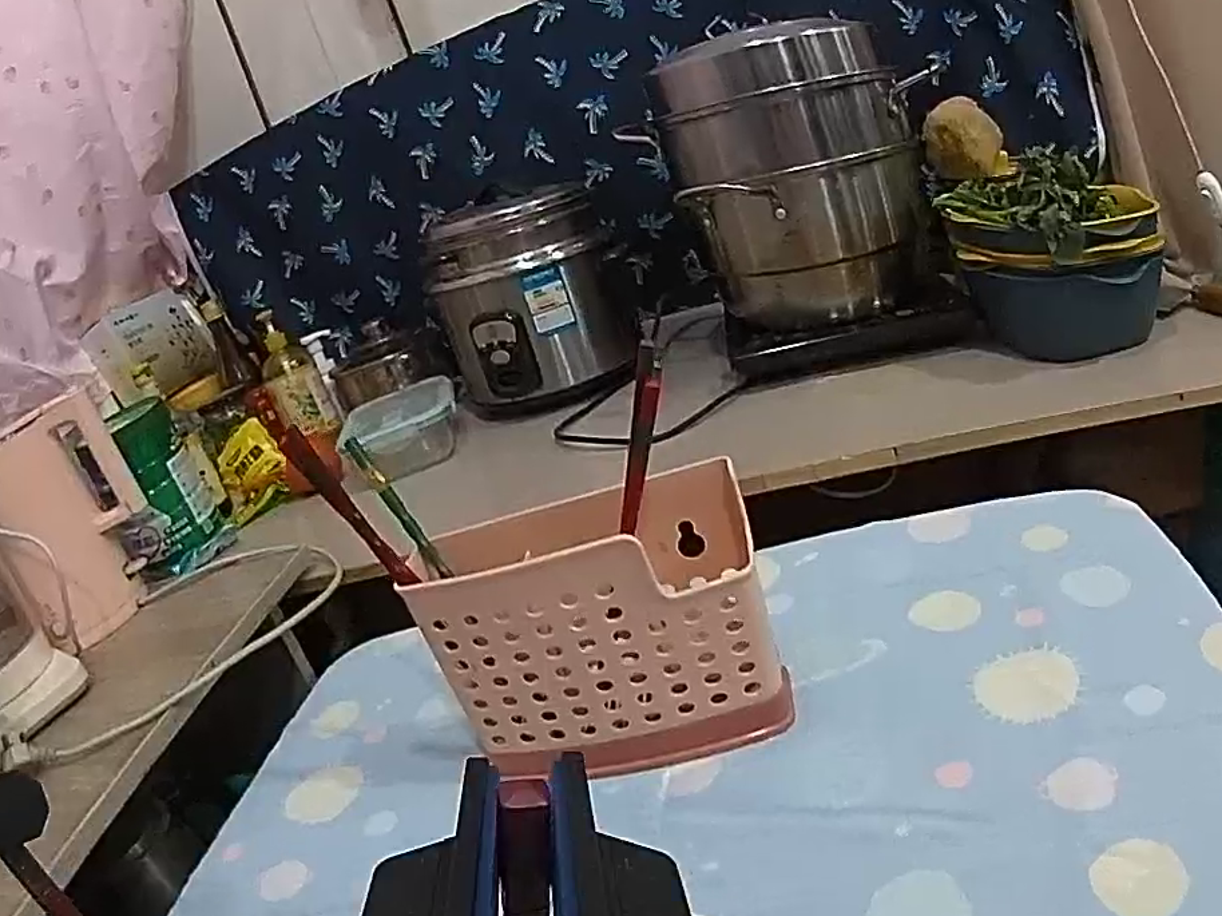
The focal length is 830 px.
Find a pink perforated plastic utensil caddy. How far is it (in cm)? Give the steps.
Position in the image: (629, 650)
Endpoints: (449, 680), (761, 592)
Span in the image = sqrt((761 - 449)^2 + (680 - 592)^2) = 324 px
True span ≈ 17.9 cm
Depth = focal length * true span / span in the image = 830 * 17.9 / 324 = 45.9 cm
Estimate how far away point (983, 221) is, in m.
0.631
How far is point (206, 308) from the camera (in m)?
1.152
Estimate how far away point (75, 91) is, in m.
0.944
